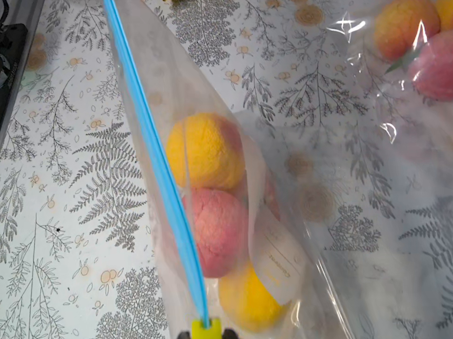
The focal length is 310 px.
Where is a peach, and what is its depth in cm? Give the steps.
Pixel: (411, 12)
Edges: (390, 2), (415, 41)
Size in pixels = √((415 − 390)² + (41 − 2)²) = 46 px
Physical size ≈ 5.1 cm
Depth = focal length × physical size / size in pixels = 310 × 5.1 / 46 = 34.4 cm
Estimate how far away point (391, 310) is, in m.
0.27
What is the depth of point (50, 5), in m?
0.52
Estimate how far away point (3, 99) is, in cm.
43.2
